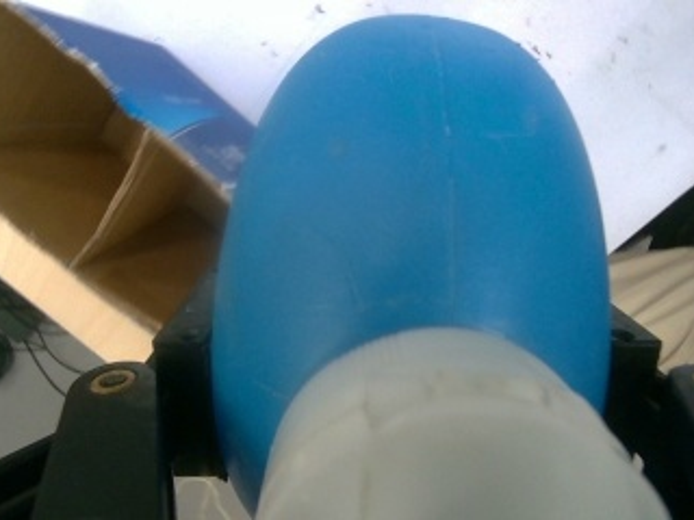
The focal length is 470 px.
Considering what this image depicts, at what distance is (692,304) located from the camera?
1.688 feet

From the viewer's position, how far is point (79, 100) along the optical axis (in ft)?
1.134

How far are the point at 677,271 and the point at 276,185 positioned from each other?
1.965 ft

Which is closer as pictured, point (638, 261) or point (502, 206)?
point (502, 206)

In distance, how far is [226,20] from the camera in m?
0.367

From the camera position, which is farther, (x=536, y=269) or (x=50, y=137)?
(x=50, y=137)

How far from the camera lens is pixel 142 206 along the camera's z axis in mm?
301

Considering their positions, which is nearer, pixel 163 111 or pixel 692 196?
pixel 163 111

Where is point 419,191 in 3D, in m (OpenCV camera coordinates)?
(0.012, -0.011, 0.076)

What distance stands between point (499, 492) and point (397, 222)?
0.041 m

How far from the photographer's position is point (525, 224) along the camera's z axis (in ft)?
0.252

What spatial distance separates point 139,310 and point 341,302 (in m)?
0.238

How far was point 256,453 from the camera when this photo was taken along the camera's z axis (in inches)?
3.10

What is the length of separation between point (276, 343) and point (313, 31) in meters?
0.345

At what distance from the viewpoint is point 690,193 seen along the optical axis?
1.960ft

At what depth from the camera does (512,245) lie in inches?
2.97

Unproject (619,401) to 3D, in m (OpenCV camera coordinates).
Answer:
(0.052, 0.027, 0.090)

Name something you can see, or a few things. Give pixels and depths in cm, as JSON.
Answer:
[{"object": "cardboard divider", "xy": [120, 204], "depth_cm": 26.1}, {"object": "white cap", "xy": [452, 445], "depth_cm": 5.2}]
